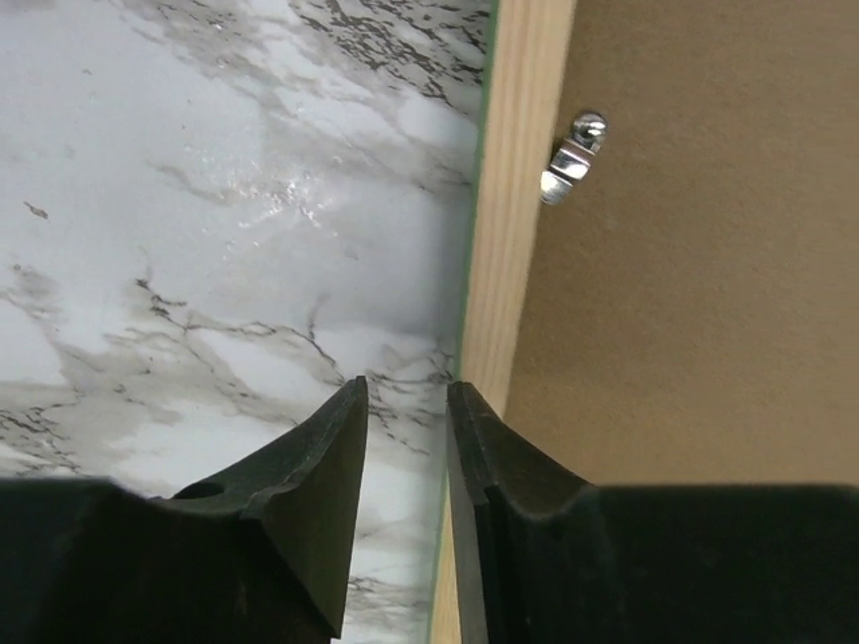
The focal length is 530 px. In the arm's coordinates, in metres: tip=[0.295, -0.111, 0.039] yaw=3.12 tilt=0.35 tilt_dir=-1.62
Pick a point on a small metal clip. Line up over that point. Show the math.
Small metal clip: at (568, 168)
Going straight down, the gripper lands at: (412, 345)
Offset right in the picture ≈ 0.041 m
Offset up in the picture ≈ 0.059 m
Picture right, in the arm's axes = (cos(yaw), sin(yaw)) = (cos(3.12), sin(3.12)) = (-1.000, 0.022)
Picture up, in the arm's axes = (-sin(yaw), cos(yaw)) = (-0.022, -1.000)
Move = offset right × picture right + offset up × picture up = 0.041 × (-1.000, 0.022) + 0.059 × (-0.022, -1.000) = (-0.042, -0.058) m
Goal = tip + move = (0.295, -0.111) + (-0.042, -0.058) = (0.253, -0.169) m
Distance to move = √((-0.042)² + (-0.058)²) = 0.072 m
Lined up before the move (within 0.02 m)? 0.072 ≥ 0.02, so no
